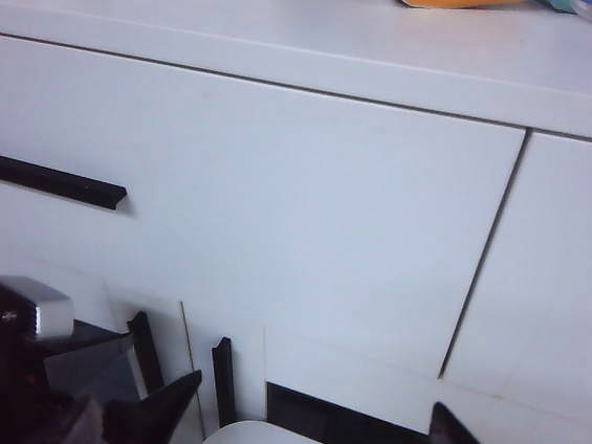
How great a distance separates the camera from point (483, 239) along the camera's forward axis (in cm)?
24.5

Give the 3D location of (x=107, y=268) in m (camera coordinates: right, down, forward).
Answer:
(-0.147, 0.037, 0.378)

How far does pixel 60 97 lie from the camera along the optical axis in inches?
11.39

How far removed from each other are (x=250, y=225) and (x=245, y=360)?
0.479 ft

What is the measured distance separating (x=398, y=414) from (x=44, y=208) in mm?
307

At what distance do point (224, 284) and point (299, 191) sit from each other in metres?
0.11

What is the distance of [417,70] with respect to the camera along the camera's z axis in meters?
0.21

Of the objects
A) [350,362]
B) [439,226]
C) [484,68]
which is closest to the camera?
[484,68]

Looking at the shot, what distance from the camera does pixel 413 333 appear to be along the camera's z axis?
30.3 centimetres

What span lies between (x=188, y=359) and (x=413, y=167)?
28.2cm

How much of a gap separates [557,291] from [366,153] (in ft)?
0.41

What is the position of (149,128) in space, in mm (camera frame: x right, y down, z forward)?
(-85, -54, 279)

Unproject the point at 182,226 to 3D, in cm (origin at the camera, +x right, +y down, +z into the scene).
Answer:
(-7.5, 0.3, 31.8)

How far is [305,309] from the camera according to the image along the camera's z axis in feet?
1.07

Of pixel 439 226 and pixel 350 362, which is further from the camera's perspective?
pixel 350 362

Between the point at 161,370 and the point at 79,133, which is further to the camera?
the point at 161,370

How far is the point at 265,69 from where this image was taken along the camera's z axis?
23.2 centimetres

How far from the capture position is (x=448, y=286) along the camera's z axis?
0.27m

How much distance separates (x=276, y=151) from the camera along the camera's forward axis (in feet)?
0.84

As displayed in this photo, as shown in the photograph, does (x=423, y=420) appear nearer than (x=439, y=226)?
No

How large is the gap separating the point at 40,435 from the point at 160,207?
244 millimetres

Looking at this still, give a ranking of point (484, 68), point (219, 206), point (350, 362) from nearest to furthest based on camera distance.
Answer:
point (484, 68)
point (219, 206)
point (350, 362)

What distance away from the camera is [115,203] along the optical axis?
0.31 m
